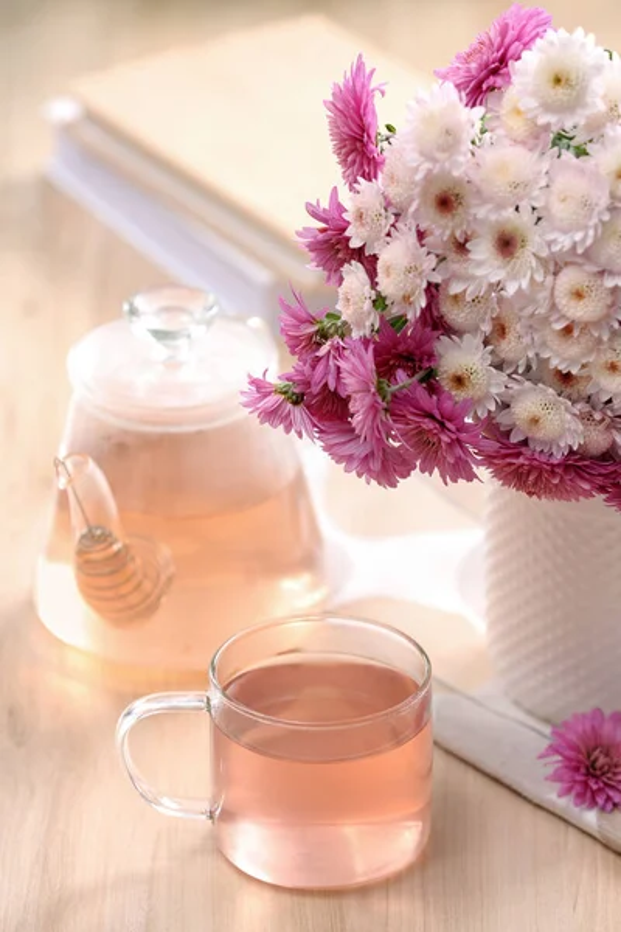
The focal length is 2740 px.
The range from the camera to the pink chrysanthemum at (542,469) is 937 mm.
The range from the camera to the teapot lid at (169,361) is 1103 mm.
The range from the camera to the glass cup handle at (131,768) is 994 mm.
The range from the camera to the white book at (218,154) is 1452 mm.
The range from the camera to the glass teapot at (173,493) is 1094 mm.
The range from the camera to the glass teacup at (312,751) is 948 mm.
